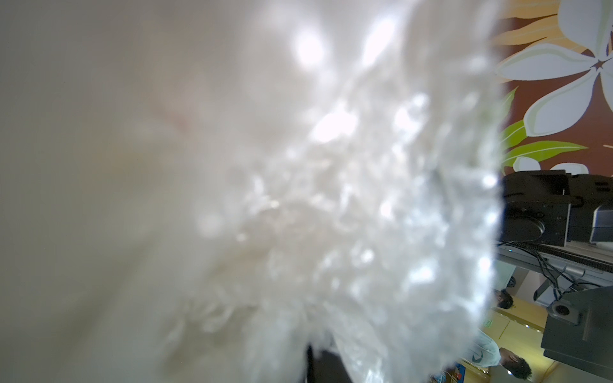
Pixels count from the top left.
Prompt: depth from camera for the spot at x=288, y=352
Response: 6.5 cm

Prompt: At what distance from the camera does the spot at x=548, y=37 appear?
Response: 37.3 cm

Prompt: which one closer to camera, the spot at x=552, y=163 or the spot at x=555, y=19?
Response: the spot at x=555, y=19

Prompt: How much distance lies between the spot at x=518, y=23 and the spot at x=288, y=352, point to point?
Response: 59.6 cm

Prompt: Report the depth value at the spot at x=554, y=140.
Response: 43.3 cm

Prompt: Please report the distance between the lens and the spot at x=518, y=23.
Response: 38.2 cm

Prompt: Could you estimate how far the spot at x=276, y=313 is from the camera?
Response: 7.4 cm

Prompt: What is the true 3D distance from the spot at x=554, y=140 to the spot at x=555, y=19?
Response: 20.9 cm

